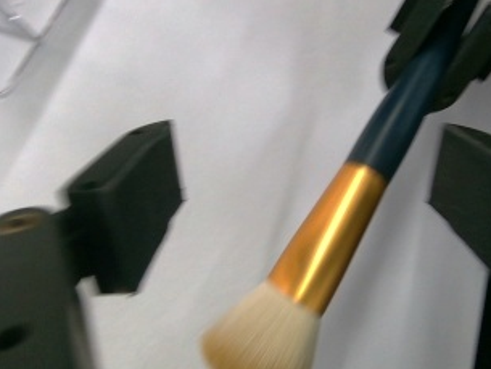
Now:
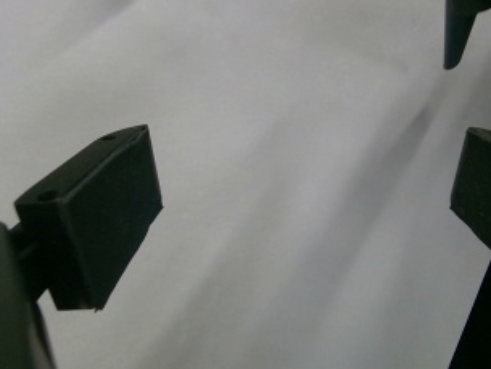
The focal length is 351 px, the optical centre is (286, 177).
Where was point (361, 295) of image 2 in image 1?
[362, 337]
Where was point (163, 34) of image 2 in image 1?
[87, 130]
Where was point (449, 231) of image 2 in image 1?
[439, 233]
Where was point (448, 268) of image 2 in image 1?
[447, 275]
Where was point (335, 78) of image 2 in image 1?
[274, 105]
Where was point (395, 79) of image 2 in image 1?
[338, 80]
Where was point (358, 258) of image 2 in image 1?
[349, 299]
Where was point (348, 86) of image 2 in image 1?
[290, 109]
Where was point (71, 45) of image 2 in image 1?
[5, 180]
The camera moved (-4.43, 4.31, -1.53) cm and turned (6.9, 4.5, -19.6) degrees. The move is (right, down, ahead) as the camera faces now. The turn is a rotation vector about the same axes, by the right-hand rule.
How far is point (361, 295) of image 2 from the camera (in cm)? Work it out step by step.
Same point in image 1: (362, 337)
Lens distortion: small
Without the rotation = (362, 337) rotated by (-6.9, -4.5, 19.6) degrees = (270, 402)
Shift in y = 402 - 295 = 107 px
Pixels from centre = 402 - 177 = 225 px
Depth = (focal length * move down - pixels from centre * move ahead) / shift = (351 * 4.31 - 225 * (-1.53)) / 107 = (1512.81 - (-344.25)) / 107 = 1857.06 / 107 = 17.4 cm
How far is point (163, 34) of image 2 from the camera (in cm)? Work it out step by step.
Same point in image 1: (87, 130)
Lens distortion: small
Without the rotation = (87, 130) rotated by (-6.9, -4.5, 19.6) degrees = (75, 100)
Shift in x = 75 - 163 = -88 px
Pixels from centre = 75 - 286 = -211 px
Depth = (focal length * move right - pixels from centre * move ahead) / shift = (351 * (-4.43) - (-211) * (-1.53)) / (-88) = (-1554.93 - 322.83) / (-88) = -1877.76 / (-88) = 21.3 cm
